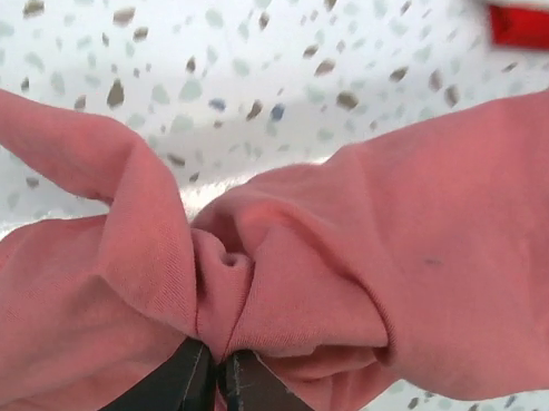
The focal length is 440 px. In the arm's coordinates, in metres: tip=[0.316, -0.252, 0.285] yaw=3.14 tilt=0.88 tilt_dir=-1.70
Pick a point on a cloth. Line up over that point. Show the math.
Cloth: at (94, 307)
Where the gripper would land: (190, 294)
Error right in the picture: about -0.042 m
Error up in the picture: about 0.008 m, ignoring height (the point only appears below the landing spot because of the viewpoint)
Picture right, in the arm's axes = (cos(yaw), sin(yaw)) = (cos(3.14), sin(3.14)) = (-1.000, 0.002)
Picture up, in the arm's axes = (-sin(yaw), cos(yaw)) = (-0.002, -1.000)
Move = error right * picture right + error up * picture up = -0.042 * (-1.000, 0.002) + 0.008 * (-0.002, -1.000) = (0.042, -0.008) m
New position = tip + move = (0.316, -0.252) + (0.042, -0.008) = (0.358, -0.260) m
Length of the move = sqrt(0.042^2 + (-0.008)^2) = 0.043 m
Already lined up (within 0.02 m)? 0.043 >= 0.02, so no
